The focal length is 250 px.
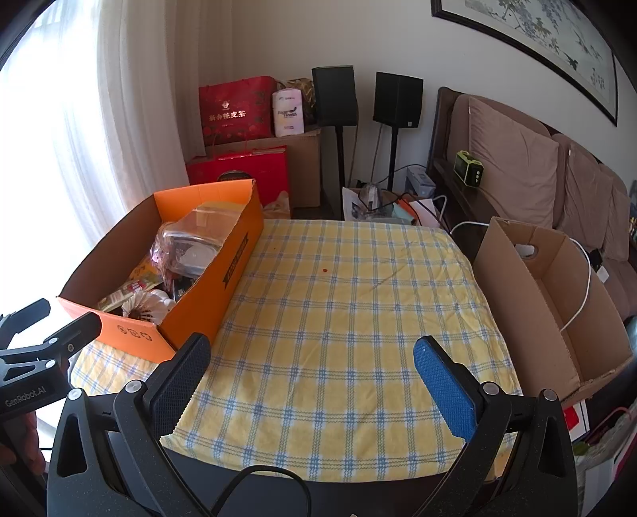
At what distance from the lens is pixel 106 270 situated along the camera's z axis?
1.012 ft

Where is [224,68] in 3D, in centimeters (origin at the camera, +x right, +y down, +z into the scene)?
(-35.4, -79.0, 71.0)

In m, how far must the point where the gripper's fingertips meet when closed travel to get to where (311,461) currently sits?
0.142

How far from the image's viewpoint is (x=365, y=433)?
0.604 ft

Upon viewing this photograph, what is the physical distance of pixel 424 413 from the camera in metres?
0.191

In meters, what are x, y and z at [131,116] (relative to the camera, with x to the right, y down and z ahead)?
(-0.410, -0.335, 0.365)

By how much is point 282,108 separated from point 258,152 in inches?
7.35

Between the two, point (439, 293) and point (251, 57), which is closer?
point (439, 293)

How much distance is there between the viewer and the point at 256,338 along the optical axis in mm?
272

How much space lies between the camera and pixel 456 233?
1.980 feet

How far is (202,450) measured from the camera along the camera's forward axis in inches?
6.50

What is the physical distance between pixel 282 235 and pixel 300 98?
0.534 meters

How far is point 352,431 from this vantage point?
18.6 centimetres

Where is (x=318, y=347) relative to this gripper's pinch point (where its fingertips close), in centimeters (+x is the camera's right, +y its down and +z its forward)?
(0.6, 5.6, 13.2)

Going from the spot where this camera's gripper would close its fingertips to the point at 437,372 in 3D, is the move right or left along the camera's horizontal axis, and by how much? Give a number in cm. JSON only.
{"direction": "right", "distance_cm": 4.7}

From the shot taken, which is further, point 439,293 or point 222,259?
point 439,293

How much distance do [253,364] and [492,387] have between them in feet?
0.770

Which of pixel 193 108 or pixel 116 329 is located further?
pixel 193 108

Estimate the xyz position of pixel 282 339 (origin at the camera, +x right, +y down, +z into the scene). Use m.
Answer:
(-0.034, 0.087, 0.270)

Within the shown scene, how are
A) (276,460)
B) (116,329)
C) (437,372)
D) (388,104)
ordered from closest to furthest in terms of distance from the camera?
(437,372)
(276,460)
(116,329)
(388,104)

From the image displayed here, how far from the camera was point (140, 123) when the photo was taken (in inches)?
15.53

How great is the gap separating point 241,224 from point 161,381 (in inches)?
10.32

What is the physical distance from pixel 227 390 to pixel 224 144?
2.375ft

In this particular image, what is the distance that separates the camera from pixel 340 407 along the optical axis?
0.207 m

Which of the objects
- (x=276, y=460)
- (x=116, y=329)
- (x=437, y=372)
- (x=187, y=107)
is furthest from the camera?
(x=187, y=107)

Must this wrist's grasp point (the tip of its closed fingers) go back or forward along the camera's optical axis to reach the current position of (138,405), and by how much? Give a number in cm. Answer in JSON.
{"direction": "back", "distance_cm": 7.7}

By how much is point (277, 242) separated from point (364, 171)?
33.34 inches
